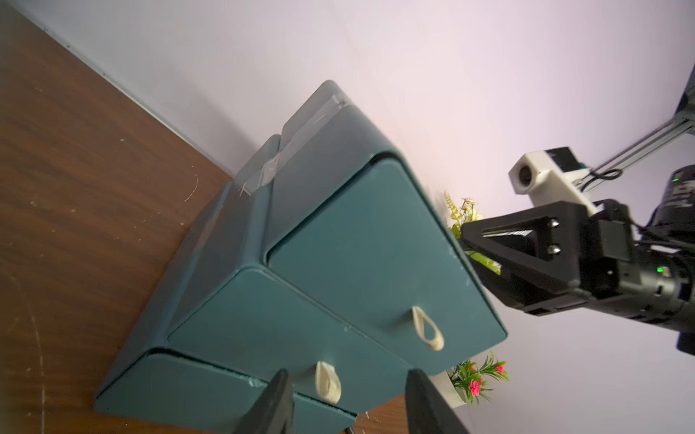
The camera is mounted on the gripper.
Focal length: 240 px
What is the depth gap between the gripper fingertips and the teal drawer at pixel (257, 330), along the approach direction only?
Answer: 3.5 centimetres.
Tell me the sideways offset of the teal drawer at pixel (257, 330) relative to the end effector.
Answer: Left: 5.0 centimetres.
